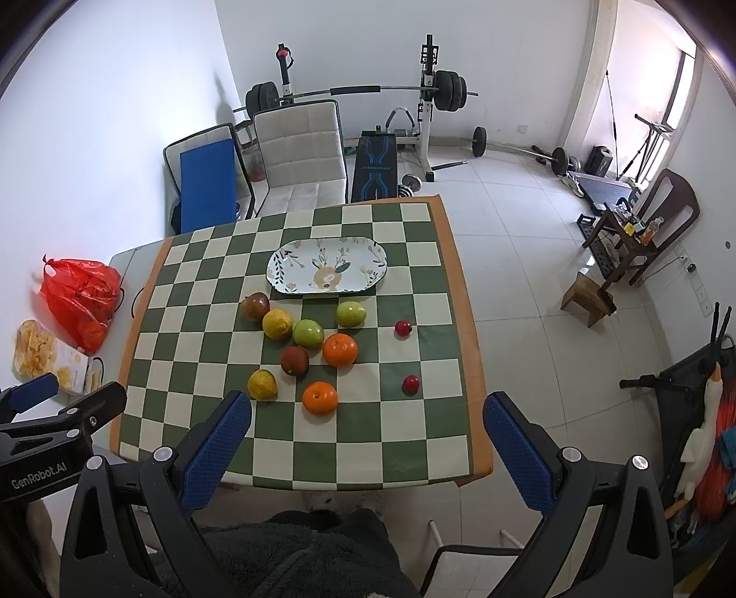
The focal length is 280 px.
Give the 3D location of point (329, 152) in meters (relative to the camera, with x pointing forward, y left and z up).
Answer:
(1.160, 0.168, 0.739)

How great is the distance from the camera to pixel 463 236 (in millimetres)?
1630

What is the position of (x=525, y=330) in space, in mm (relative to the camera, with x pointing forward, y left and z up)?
(1305, -831, -96)

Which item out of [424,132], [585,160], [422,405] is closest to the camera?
[422,405]

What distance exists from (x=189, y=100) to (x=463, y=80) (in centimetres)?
173.6

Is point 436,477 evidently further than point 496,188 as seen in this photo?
No

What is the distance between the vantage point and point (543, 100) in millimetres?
1628

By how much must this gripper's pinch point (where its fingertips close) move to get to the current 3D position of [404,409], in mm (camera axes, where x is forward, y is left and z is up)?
(355, -68, -137)

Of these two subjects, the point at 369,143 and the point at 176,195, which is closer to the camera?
the point at 176,195

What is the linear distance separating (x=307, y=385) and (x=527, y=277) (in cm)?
146.8

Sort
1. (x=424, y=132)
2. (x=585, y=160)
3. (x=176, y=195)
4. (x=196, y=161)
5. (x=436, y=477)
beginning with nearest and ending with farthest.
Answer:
1. (x=436, y=477)
2. (x=196, y=161)
3. (x=176, y=195)
4. (x=424, y=132)
5. (x=585, y=160)

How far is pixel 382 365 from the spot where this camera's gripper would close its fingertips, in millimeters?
404

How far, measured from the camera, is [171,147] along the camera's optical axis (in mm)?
972

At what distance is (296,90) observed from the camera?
1676 mm

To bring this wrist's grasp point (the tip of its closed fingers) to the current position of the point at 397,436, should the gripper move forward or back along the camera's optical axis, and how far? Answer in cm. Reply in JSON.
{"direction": "forward", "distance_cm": 33.2}

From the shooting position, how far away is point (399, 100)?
70.23 inches

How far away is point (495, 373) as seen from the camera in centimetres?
121.2

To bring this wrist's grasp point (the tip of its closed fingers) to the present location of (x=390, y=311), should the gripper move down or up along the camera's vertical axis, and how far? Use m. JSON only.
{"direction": "up", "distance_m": 0.038}

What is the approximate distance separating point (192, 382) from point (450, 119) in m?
2.590

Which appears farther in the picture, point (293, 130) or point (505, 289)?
point (505, 289)

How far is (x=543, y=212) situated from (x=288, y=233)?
194.1 centimetres

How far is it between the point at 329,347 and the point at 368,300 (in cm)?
14.7

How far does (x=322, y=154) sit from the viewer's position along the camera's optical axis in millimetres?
1169

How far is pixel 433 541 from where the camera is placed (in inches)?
33.55

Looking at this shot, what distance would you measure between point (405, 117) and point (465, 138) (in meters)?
0.641

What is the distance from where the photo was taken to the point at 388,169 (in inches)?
67.34

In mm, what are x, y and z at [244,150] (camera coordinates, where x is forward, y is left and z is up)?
(1831, 961, 1281)
